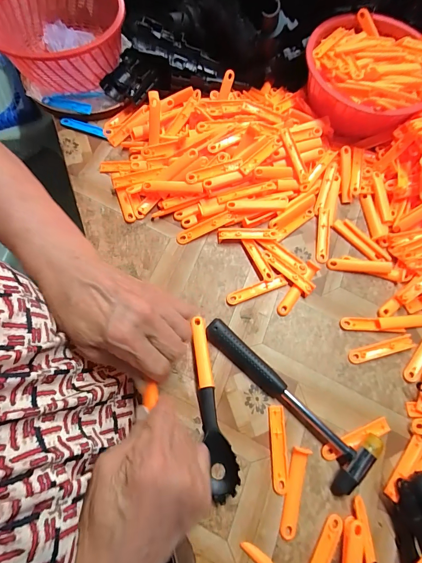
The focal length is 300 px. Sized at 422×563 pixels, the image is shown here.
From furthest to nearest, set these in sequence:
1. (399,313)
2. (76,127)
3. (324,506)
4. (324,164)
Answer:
(76,127)
(324,164)
(399,313)
(324,506)

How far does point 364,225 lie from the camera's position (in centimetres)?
40.3

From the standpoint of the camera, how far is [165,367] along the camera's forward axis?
0.260 meters

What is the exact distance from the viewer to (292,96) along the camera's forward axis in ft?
1.431

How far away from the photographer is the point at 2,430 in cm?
17.8

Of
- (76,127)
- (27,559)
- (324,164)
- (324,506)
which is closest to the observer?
(27,559)

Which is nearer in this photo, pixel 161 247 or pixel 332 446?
pixel 332 446

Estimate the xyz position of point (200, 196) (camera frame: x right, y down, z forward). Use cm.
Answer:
(-1.3, -11.0, 39.0)

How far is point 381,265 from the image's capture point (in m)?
0.367

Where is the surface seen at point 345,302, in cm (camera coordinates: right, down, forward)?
(16.4, 2.5, 36.2)

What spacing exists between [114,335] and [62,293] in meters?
0.058

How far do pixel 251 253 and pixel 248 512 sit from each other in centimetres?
26.9

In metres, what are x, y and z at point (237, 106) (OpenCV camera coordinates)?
(0.036, -0.241, 0.414)

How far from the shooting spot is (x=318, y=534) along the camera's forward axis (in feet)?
0.911

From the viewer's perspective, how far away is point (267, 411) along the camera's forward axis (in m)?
0.315

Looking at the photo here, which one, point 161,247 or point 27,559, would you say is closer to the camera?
point 27,559

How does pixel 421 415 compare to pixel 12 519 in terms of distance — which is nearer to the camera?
pixel 12 519

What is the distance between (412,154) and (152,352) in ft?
1.371

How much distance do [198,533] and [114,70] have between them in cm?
57.6

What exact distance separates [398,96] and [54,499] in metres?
0.539

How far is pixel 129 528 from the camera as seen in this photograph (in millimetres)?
193

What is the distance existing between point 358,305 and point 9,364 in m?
0.346

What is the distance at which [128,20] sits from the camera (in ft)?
1.593
